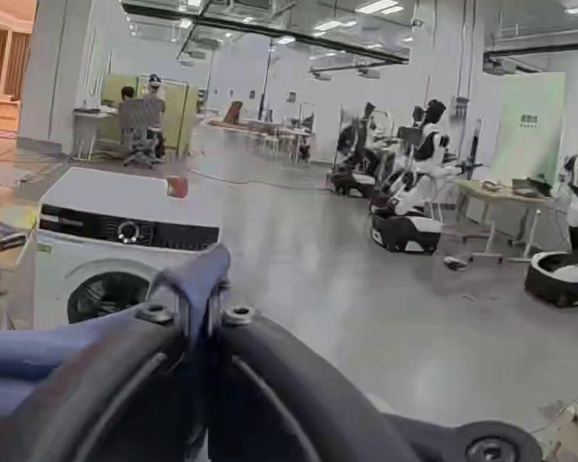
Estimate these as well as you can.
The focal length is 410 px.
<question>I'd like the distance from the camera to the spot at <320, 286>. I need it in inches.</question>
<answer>approximately 128.0 in</answer>
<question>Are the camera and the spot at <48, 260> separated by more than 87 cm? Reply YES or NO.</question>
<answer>YES</answer>
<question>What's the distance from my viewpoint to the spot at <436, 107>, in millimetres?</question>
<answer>approximately 4010 mm</answer>
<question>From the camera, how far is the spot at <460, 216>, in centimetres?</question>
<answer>approximately 593.5 cm</answer>
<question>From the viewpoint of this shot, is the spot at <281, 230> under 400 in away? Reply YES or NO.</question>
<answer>YES</answer>
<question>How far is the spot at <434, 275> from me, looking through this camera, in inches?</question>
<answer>approximately 149.1 in</answer>
